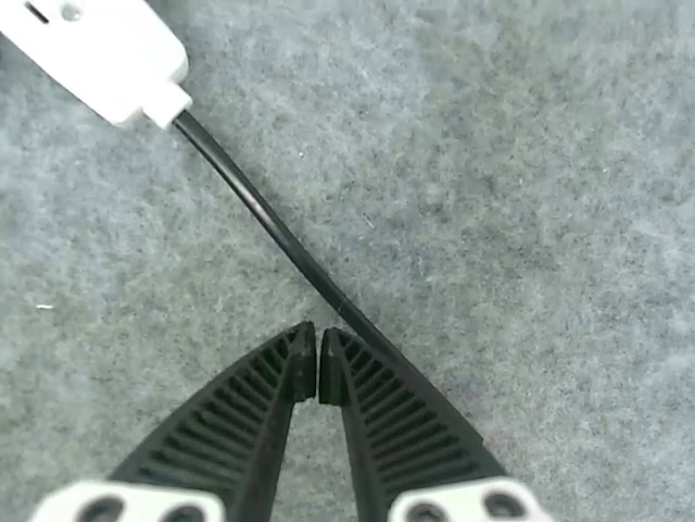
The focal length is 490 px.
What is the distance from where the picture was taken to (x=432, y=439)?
9.1 centimetres

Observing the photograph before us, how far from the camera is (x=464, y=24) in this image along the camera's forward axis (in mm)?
159

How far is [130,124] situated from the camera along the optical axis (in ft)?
0.428

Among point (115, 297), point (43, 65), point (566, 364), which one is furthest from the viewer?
point (566, 364)

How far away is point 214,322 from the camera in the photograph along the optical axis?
0.475ft

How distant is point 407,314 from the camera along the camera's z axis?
0.510 feet

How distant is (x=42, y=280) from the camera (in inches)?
5.37

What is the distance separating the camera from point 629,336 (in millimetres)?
170

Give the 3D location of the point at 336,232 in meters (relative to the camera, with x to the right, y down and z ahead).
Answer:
(-0.007, -0.009, 0.152)

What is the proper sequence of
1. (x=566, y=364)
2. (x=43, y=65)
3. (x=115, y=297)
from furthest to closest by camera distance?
(x=566, y=364) > (x=115, y=297) > (x=43, y=65)

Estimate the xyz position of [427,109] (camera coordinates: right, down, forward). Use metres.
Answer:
(0.022, -0.049, 0.157)

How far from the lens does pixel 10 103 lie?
13.5 centimetres

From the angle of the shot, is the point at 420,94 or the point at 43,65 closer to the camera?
the point at 43,65

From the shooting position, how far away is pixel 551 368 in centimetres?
16.5

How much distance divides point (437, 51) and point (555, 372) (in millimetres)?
113

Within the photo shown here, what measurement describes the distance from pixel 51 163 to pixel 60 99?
18 millimetres

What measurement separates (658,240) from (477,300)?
7.1cm

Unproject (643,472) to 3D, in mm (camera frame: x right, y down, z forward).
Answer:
(100, 74, 171)

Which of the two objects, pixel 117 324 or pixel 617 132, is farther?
pixel 617 132

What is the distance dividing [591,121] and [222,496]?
16.0 centimetres

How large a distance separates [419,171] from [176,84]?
75mm

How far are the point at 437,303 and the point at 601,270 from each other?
60 millimetres

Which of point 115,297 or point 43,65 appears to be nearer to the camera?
point 43,65
